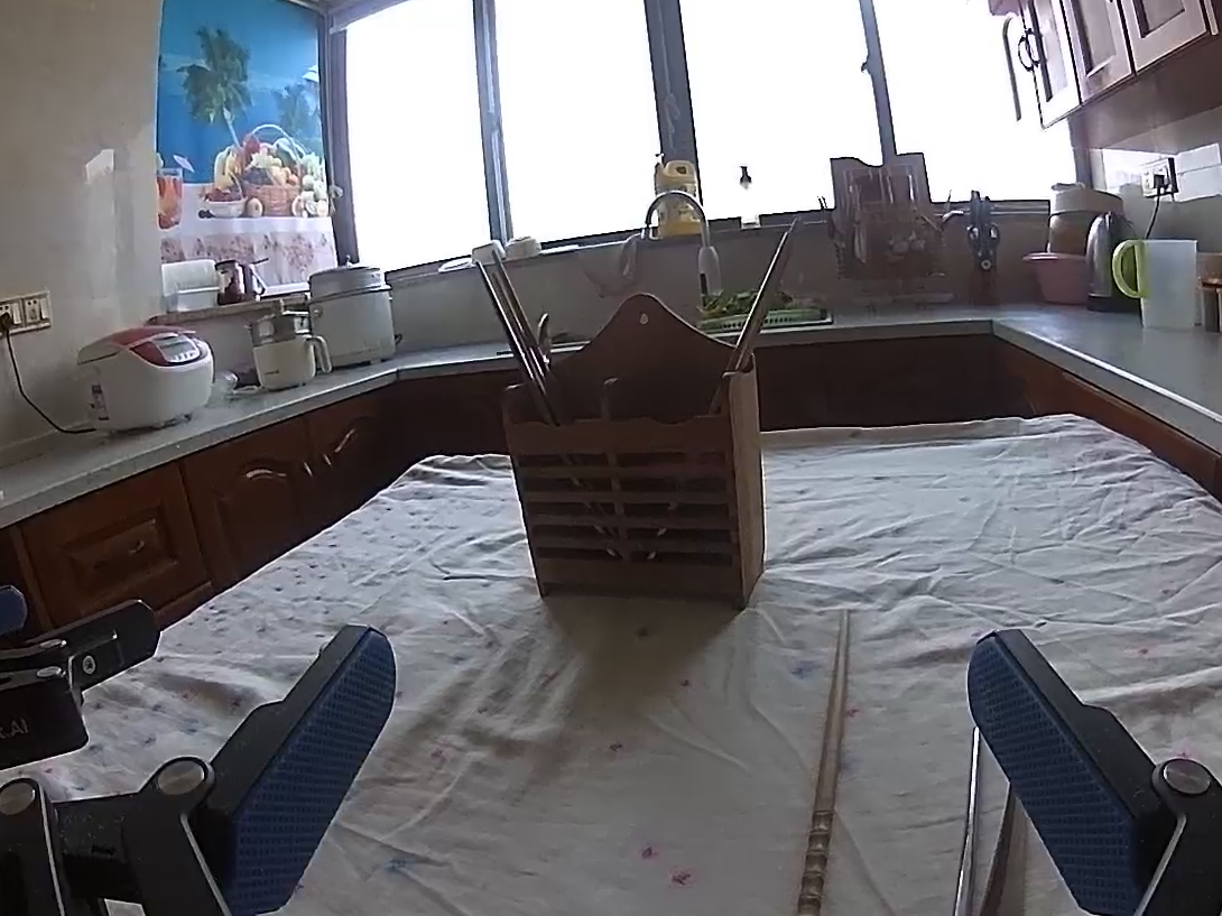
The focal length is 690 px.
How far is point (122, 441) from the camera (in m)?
1.034
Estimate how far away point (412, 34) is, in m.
2.194
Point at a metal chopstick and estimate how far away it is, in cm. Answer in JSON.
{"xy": [964, 888], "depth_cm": 17.4}
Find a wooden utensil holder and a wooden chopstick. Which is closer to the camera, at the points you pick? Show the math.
Wooden utensil holder: at (641, 484), depth: about 40.5 cm
Wooden chopstick: at (821, 793), depth: about 23.6 cm
Depths: 23.6 < 40.5
Closer: wooden chopstick
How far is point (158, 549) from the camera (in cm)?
92.8
